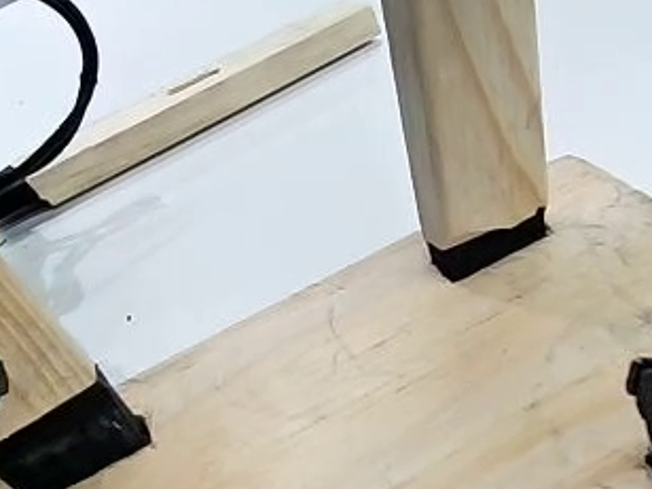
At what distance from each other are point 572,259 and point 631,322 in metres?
0.031

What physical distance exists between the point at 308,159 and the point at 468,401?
17.9 centimetres

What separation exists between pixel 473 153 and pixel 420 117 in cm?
1.8

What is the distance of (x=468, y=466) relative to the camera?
5.83 inches

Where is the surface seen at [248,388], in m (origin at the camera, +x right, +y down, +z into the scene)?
(-0.024, 0.044, 0.191)

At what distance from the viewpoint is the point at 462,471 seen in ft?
0.485

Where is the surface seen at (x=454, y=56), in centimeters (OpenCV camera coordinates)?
(3.3, -4.7, 17.4)

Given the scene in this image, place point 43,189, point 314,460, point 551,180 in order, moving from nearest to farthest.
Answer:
point 314,460, point 551,180, point 43,189

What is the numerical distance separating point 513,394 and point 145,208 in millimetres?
218

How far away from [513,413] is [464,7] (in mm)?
102

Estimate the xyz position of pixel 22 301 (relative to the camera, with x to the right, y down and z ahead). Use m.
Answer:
(-0.080, 0.015, 0.169)

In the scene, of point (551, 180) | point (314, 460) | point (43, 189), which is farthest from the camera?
point (43, 189)

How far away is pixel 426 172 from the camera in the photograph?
0.190 m

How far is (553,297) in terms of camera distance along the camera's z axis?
0.613 feet

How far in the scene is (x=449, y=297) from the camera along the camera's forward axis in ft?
0.649

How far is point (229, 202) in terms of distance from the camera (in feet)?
1.011

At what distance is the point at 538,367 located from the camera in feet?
0.552

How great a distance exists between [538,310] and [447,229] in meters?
0.036

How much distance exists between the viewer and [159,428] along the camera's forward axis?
0.188 m

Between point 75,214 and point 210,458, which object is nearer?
point 210,458

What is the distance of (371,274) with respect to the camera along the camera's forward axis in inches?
8.54

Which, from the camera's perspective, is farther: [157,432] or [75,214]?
[75,214]
